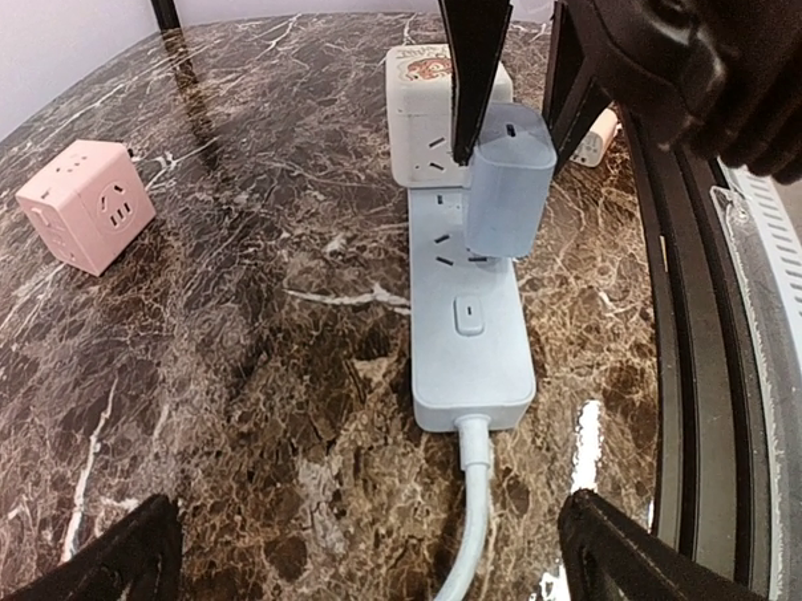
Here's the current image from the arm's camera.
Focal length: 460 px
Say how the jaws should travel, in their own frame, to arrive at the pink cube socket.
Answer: left: 0.160 metres, up: 0.039 metres, forward: 0.156 metres
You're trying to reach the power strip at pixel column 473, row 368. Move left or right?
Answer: right
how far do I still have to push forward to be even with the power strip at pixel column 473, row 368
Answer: 0.067 metres
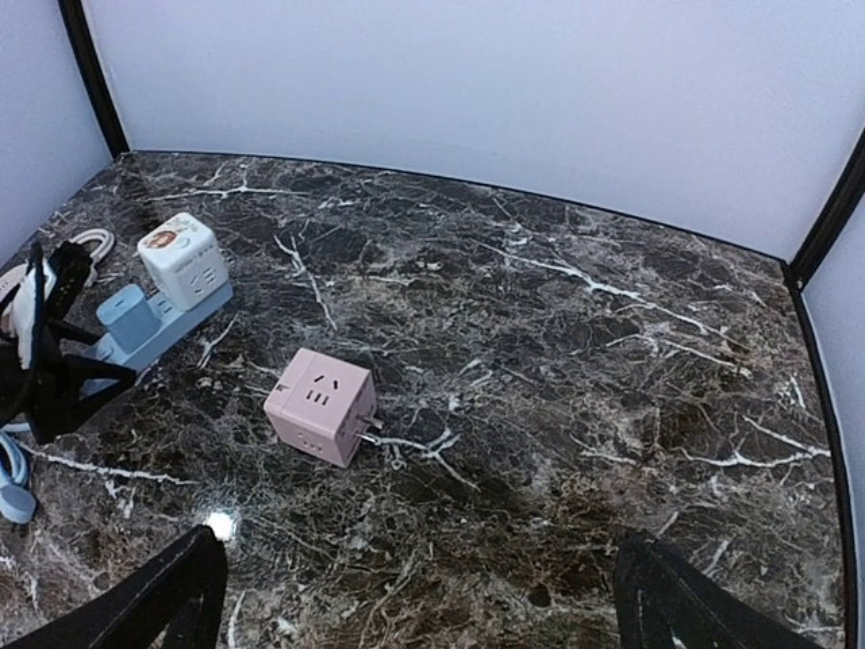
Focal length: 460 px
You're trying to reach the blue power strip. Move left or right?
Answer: left
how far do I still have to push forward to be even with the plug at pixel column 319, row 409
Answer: 0.191 metres
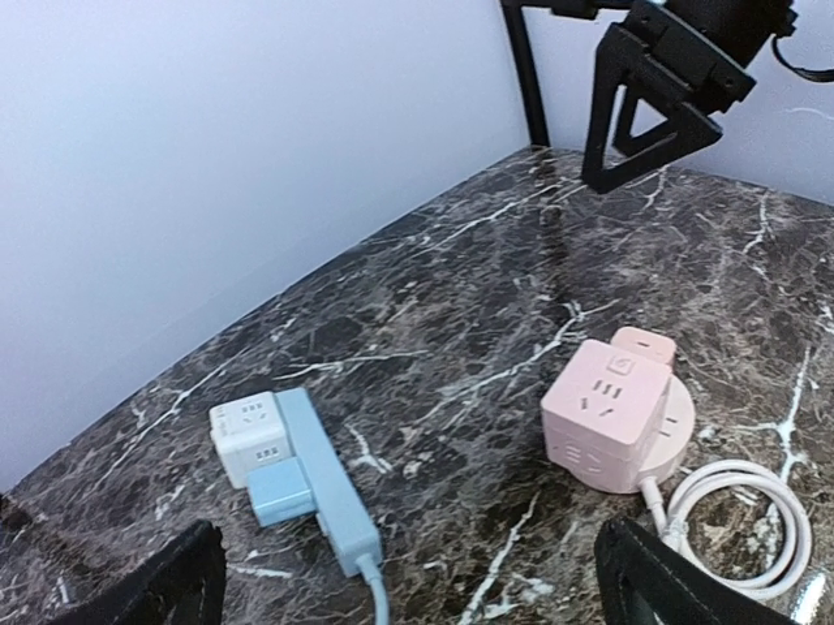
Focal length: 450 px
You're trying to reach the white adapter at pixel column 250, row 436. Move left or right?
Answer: left
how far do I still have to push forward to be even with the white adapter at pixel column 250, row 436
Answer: 0.192 metres
